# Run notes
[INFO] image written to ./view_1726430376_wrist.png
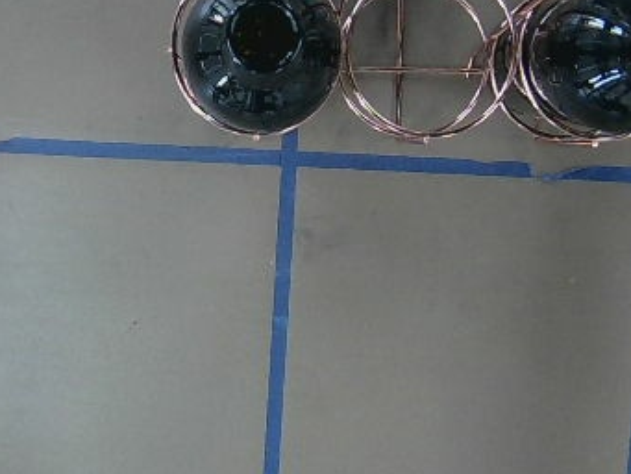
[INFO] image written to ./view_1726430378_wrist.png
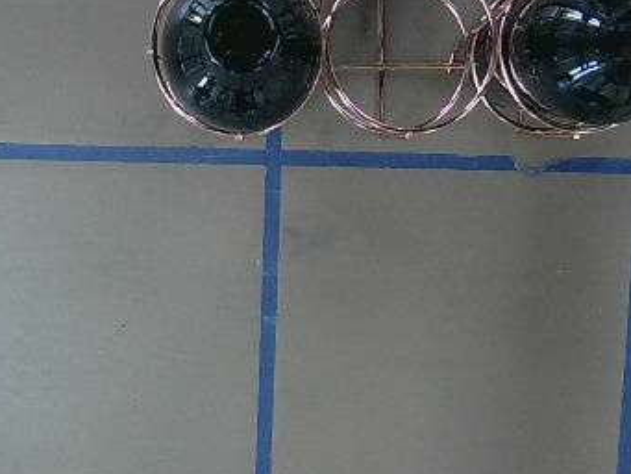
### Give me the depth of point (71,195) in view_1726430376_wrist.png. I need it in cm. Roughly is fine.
About 53 cm.

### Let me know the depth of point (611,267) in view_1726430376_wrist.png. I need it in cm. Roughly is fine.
That's 55 cm.

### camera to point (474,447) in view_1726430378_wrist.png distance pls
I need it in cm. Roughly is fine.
Close to 56 cm.

